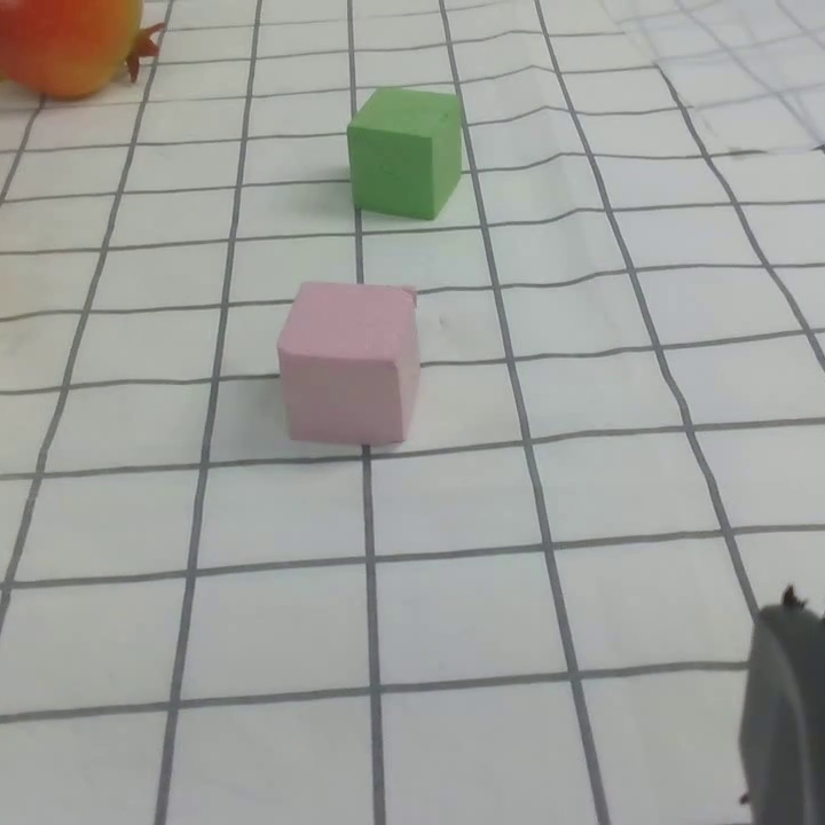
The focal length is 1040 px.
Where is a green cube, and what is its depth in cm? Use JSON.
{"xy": [407, 122], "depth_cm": 37.6}
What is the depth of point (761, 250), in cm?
37.1
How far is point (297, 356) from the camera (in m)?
0.289
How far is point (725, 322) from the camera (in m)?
0.342
